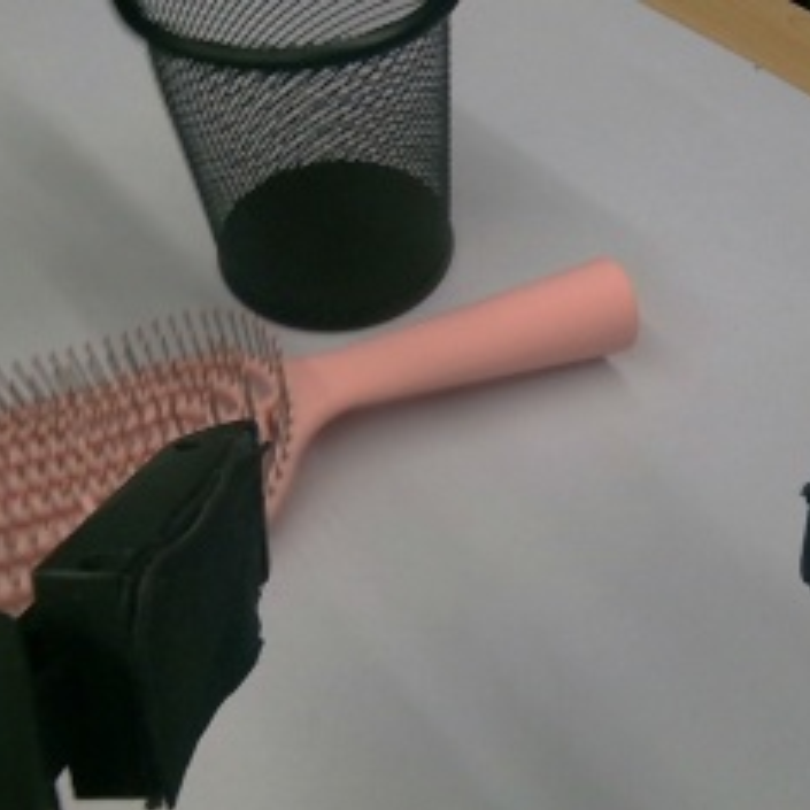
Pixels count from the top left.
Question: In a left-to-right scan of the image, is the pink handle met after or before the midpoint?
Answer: after

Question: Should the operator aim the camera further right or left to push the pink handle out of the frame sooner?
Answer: left

